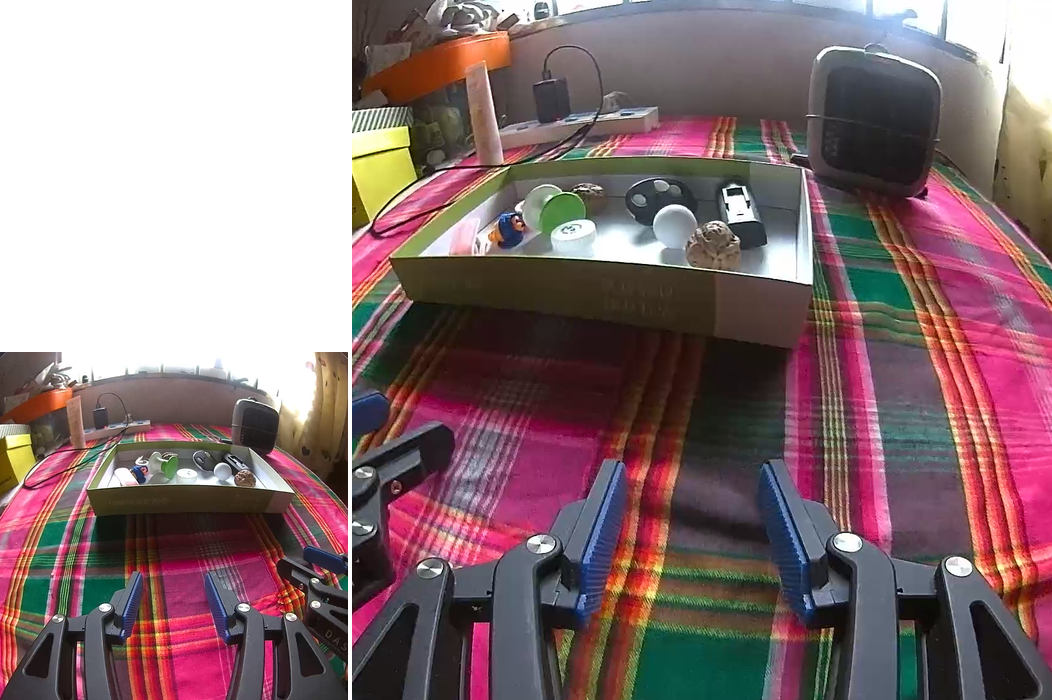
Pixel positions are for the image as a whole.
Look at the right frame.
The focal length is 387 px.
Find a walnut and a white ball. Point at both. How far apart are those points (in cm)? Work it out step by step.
Walnut: pixel (713, 243), depth ~ 18.1 cm
White ball: pixel (674, 224), depth ~ 20.7 cm
Difference in the image plane ~ 2.9 cm
Depth difference = 20.7 - 18.1 = 2.6 cm
Total distance = sqrt(difference in the image plane**2 + depth difference**2) = sqrt(2.9**2 + 2.6**2) = 3.9 cm
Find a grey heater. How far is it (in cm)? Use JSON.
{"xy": [874, 123], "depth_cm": 24.3}
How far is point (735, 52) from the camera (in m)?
0.461
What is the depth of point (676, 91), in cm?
52.7
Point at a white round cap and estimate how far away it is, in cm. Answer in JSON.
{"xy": [572, 237], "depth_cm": 19.8}
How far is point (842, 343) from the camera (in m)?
0.168
